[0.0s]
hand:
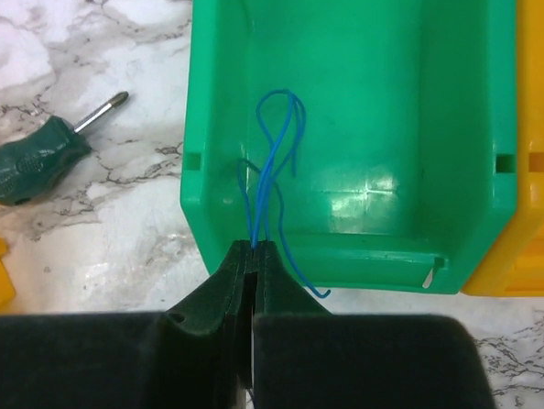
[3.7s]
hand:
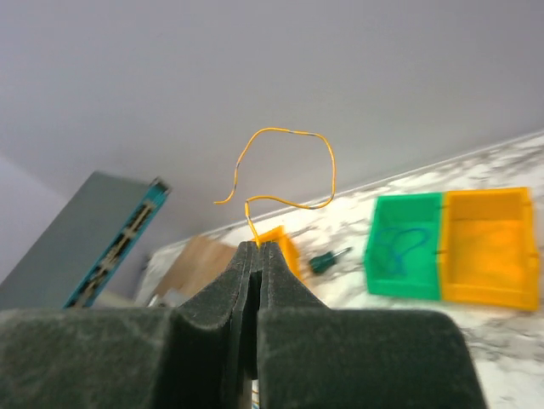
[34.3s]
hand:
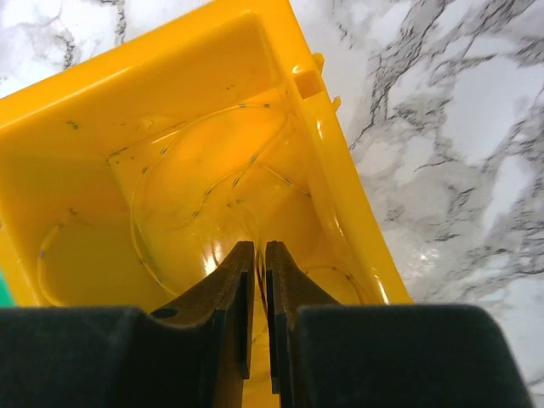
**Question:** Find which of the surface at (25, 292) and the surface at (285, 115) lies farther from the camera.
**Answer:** the surface at (285, 115)

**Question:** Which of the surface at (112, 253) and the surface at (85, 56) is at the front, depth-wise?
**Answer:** the surface at (112, 253)

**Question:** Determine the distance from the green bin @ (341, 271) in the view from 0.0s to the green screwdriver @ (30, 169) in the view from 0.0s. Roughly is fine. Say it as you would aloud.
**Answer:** eighteen centimetres

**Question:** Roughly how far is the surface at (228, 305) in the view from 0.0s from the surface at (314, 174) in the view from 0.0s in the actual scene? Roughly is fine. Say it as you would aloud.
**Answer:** fourteen centimetres

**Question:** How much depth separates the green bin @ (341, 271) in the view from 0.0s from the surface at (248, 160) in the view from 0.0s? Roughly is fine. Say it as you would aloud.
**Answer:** four centimetres

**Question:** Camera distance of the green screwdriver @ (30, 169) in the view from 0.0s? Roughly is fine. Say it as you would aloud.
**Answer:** twenty centimetres

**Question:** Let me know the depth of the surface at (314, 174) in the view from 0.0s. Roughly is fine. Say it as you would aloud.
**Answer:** twenty-one centimetres

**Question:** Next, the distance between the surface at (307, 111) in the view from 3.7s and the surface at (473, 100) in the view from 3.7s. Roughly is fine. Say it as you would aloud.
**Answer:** thirty-one centimetres

